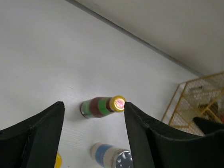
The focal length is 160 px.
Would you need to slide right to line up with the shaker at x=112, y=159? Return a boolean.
true

